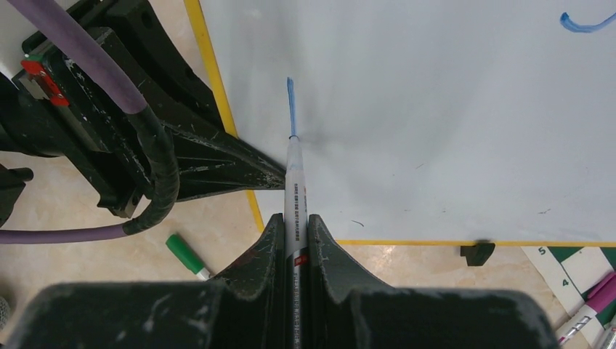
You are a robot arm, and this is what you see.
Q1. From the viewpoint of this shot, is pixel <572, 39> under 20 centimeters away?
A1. yes

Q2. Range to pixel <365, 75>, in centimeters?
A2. around 14.4 centimeters

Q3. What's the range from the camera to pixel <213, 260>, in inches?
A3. around 11.6 inches

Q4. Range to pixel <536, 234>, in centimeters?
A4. around 24.8 centimeters

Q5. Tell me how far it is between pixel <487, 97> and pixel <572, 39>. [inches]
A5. around 1.4 inches

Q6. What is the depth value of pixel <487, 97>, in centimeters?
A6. around 15.1 centimeters

